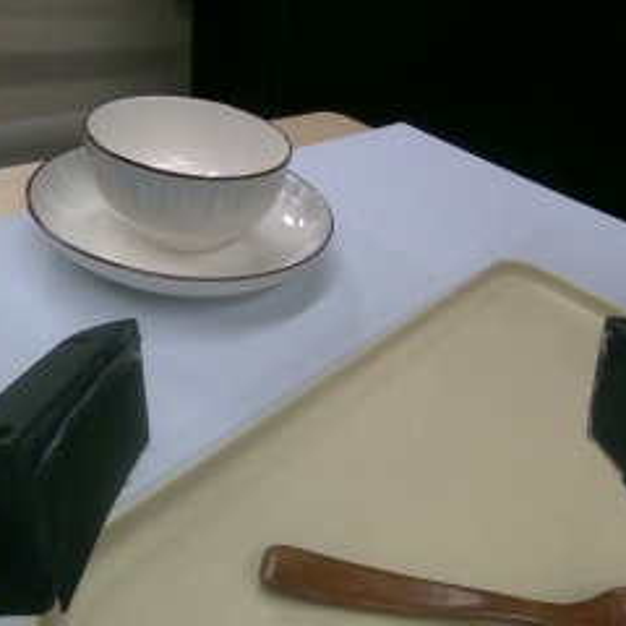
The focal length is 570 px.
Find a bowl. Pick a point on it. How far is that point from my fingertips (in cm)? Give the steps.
Where the fingertips would meet: pixel (361, 350), depth: about 11.4 cm
Bowl: pixel (189, 157), depth: about 36.8 cm
Forward = object depth - fingertip depth = 36.8 - 11.4 = 25.4 cm
Right of the fingertips: about -9.0 cm
Down from the fingertips: about -10.9 cm
Distance = sqrt(forward^2 + right^2 + down^2) = sqrt(25.4^2 + (-9.0)^2 + (-10.9)^2) = 29.1 cm
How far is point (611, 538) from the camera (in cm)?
24.4
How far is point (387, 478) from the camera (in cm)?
24.1
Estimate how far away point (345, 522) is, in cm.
22.0
